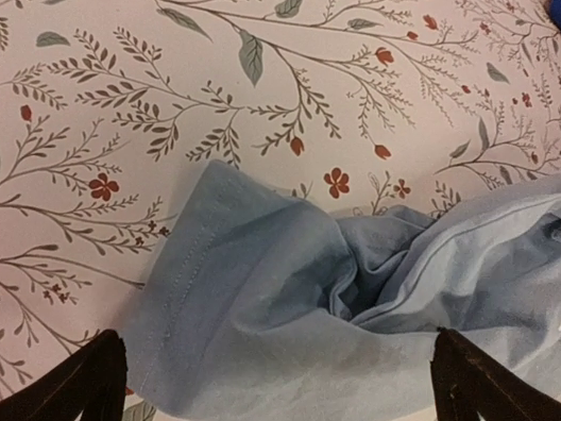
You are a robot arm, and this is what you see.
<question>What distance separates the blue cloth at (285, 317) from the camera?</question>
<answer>Approximately 146mm.</answer>
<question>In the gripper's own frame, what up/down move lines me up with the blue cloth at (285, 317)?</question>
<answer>Down: 31mm.</answer>
